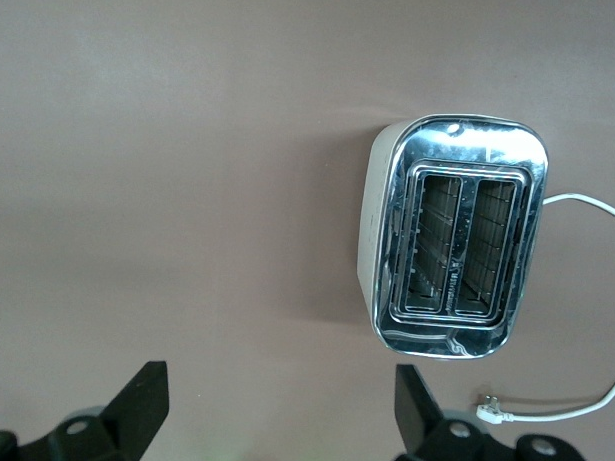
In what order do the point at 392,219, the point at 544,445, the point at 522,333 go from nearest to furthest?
the point at 544,445 < the point at 392,219 < the point at 522,333

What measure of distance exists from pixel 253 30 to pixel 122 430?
505 millimetres

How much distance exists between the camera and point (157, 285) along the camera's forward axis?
58.7 cm

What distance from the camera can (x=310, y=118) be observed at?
0.528m

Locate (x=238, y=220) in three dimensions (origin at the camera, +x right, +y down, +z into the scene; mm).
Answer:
(-100, -14, 562)

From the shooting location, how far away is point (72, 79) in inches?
20.52

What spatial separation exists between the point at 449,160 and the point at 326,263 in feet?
0.875

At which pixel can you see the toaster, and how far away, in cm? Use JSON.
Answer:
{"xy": [454, 250], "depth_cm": 37.9}

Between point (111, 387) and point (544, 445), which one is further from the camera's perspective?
point (111, 387)

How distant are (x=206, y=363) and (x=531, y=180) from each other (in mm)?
521

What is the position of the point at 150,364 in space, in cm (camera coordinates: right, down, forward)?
(-6.4, 5.5, 15.8)

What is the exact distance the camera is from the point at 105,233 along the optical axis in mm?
570

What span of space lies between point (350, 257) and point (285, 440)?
339 mm

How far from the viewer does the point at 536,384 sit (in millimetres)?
615

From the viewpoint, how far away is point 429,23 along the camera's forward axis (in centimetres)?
49.9

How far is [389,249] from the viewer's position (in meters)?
0.384

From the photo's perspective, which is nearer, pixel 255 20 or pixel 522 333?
pixel 255 20

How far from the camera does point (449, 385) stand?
0.619 metres
